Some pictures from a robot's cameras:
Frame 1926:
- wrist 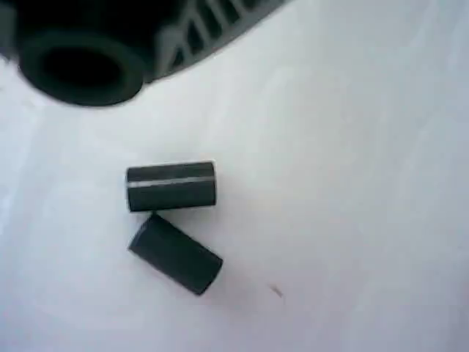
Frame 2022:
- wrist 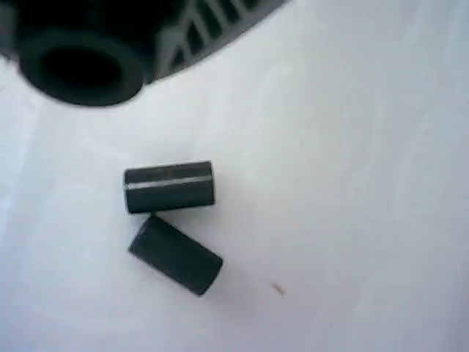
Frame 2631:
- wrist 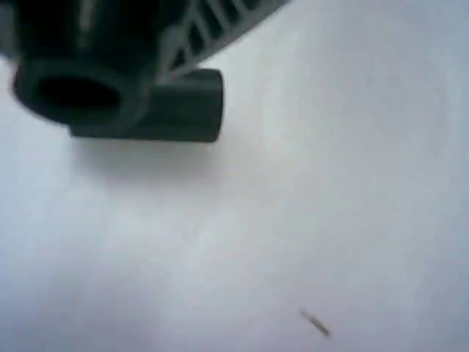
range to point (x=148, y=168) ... 19.9 cm
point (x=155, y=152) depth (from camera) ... 19.6 cm
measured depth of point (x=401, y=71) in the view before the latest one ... 35.4 cm
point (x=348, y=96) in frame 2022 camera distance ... 34.2 cm
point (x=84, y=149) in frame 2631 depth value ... 19.5 cm
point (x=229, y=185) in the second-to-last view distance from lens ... 31.4 cm
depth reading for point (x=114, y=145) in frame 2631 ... 19.4 cm
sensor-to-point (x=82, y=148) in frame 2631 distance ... 19.4 cm
